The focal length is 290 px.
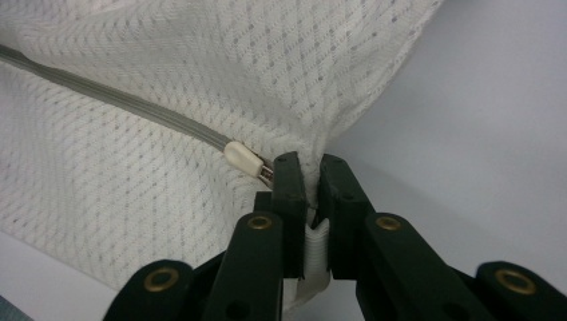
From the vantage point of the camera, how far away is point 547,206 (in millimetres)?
133

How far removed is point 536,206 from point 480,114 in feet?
0.16

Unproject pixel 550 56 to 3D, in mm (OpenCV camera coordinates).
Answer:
(137, -53, 148)

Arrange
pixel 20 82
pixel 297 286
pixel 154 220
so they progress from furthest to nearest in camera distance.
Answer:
pixel 20 82 > pixel 154 220 > pixel 297 286

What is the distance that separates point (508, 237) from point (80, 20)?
25.0 centimetres

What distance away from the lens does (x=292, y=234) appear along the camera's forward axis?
3.00 inches

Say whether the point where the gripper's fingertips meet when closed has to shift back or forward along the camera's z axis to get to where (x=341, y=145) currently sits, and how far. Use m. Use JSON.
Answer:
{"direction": "forward", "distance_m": 0.036}

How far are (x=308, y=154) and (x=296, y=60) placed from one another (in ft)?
0.10

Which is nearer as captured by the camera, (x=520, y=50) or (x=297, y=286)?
(x=297, y=286)

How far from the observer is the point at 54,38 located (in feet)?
0.53

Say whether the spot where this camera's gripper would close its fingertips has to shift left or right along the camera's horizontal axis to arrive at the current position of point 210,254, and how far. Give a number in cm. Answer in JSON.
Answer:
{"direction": "left", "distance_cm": 4.0}

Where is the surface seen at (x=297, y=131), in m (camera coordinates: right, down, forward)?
(0.005, -0.011, 0.109)

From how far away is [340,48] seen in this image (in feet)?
0.30

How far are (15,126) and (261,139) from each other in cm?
15.4

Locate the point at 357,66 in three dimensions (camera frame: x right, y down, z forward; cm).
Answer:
(2.4, -3.0, 9.3)

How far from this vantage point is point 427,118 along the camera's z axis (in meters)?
0.15

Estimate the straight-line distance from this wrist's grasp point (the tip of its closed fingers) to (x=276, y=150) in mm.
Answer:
17

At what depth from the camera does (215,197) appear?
0.13 metres

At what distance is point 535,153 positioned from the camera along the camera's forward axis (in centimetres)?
13.9

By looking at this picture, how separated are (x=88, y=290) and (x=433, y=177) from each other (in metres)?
0.18

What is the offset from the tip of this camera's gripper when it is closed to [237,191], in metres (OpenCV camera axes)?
(-0.029, 0.007, 0.013)

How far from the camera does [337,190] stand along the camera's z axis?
0.08 meters

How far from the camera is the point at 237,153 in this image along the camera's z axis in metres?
0.12

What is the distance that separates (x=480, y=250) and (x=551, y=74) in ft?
0.32

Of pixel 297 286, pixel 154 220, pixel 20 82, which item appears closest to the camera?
pixel 297 286

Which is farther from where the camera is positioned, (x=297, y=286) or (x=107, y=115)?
(x=107, y=115)
